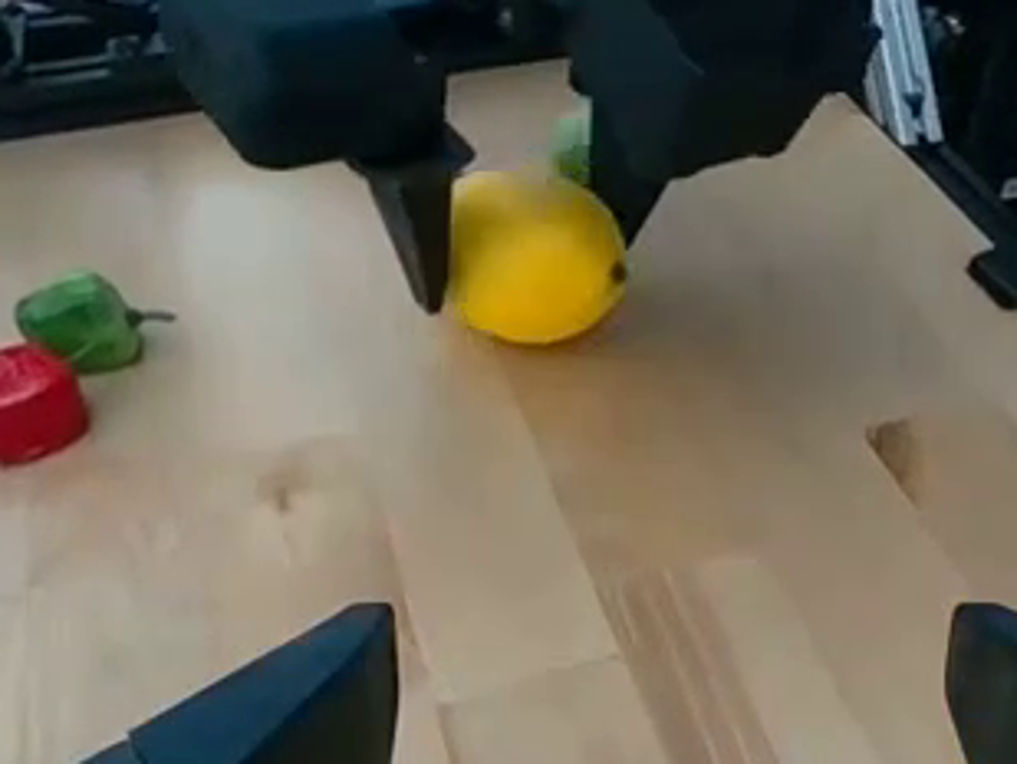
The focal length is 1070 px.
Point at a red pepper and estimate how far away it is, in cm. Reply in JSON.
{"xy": [14, 403], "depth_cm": 29.7}
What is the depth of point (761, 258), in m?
0.378
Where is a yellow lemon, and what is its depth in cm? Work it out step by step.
Location: (541, 242)
Edges: (533, 344), (541, 177)
Size in the image = sqrt((541 - 533)**2 + (344 - 177)**2) = 167 px
True size ~ 5.0 cm
Distance = focal length * true size / size in the image = 1070 * 5.0 / 167 = 32.0 cm
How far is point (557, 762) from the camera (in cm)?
24.5
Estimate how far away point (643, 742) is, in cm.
24.9
